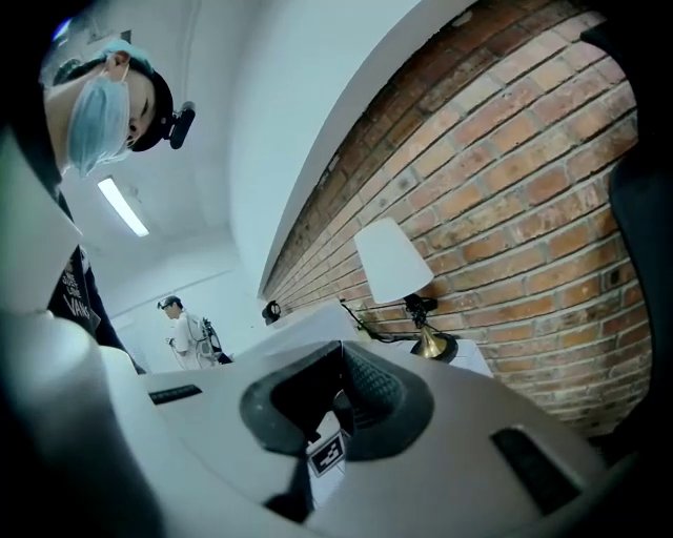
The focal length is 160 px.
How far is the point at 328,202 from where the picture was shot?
2.100ft

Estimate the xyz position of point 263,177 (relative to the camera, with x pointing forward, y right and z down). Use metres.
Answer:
(0.750, -0.410, -0.468)

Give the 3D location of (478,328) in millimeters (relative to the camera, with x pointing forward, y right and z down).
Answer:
(331, 378, 176)

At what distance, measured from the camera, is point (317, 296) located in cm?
102.0

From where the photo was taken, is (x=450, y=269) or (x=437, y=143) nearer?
(x=437, y=143)

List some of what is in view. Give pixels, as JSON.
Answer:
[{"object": "person", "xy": [185, 330]}]

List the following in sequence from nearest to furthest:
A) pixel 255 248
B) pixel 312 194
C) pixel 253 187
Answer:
pixel 312 194 → pixel 253 187 → pixel 255 248

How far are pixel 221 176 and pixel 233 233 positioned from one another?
1054 millimetres

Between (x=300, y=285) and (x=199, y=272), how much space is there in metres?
2.57

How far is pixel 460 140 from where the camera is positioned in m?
0.24

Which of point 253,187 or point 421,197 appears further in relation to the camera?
point 253,187

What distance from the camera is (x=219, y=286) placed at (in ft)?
8.18

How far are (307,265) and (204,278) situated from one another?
8.805 feet

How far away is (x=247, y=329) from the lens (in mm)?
2494

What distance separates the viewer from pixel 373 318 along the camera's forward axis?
0.66 metres

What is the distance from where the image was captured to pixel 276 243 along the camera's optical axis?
3.184 feet

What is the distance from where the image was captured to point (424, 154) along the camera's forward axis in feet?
1.04

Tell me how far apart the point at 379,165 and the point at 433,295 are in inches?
16.35
